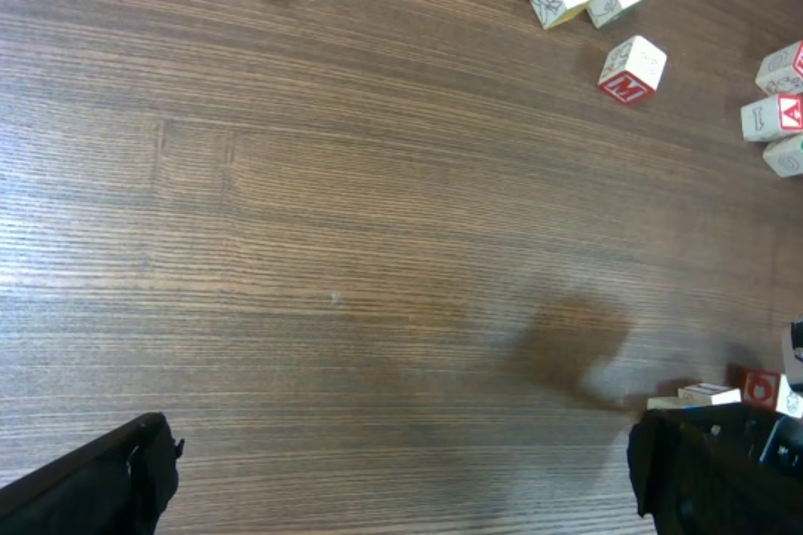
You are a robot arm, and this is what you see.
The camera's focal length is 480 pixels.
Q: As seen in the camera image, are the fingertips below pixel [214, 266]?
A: yes
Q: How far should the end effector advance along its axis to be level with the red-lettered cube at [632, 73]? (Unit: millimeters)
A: 294 millimeters
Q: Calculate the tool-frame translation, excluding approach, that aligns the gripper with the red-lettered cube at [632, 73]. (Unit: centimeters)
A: 15.7 centimeters right, 4.7 centimeters up
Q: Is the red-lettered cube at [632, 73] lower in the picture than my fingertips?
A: no
